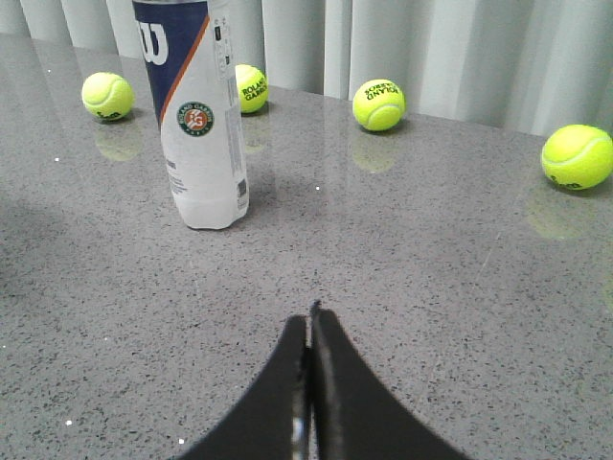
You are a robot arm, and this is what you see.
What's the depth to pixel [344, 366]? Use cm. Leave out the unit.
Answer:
8.6
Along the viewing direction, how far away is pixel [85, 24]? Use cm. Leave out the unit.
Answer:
100.9
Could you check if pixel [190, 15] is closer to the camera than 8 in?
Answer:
No
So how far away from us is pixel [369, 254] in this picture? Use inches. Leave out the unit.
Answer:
16.5
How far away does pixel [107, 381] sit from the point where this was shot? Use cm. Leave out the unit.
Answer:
31.4
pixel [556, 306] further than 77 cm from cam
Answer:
No
